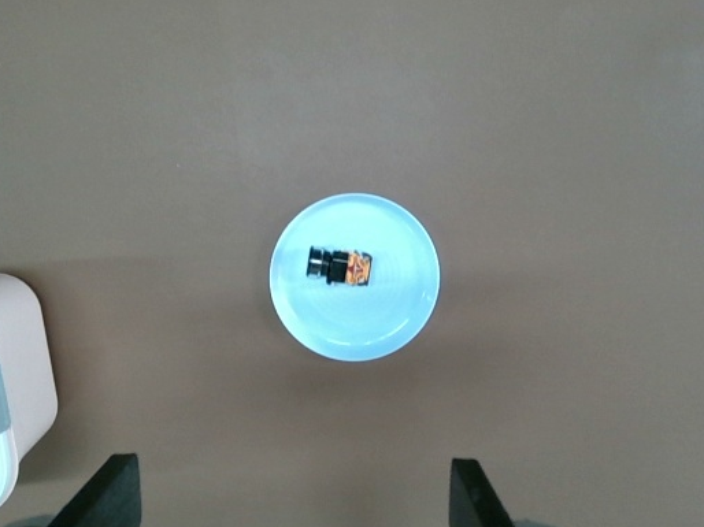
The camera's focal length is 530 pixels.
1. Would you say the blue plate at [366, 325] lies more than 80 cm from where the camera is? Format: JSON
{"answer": false}
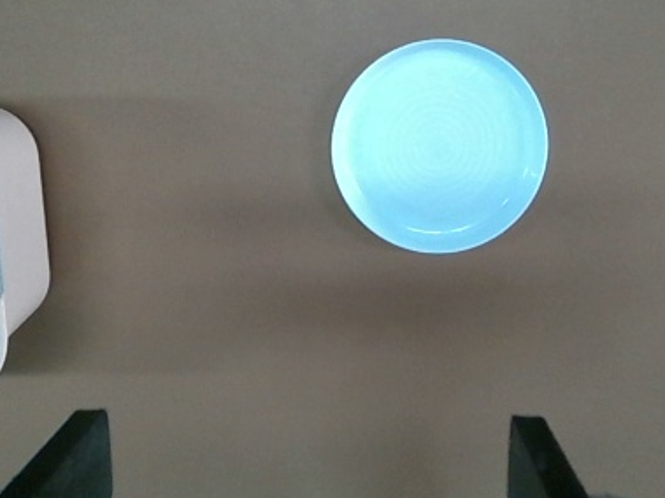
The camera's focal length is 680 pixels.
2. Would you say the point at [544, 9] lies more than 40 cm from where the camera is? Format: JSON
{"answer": true}
